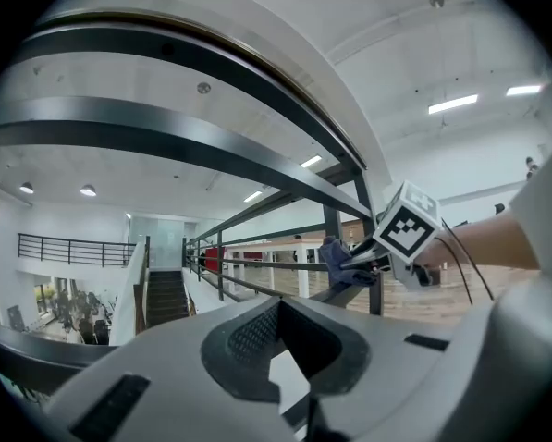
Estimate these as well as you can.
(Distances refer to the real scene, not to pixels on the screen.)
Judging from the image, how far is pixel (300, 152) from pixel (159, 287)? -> 632 cm
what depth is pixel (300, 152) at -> 393 cm
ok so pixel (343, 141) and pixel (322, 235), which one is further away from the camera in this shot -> pixel (322, 235)
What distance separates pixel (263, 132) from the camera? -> 321 cm
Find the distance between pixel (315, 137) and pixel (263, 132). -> 353 cm
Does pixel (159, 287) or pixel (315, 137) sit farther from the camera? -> pixel (159, 287)
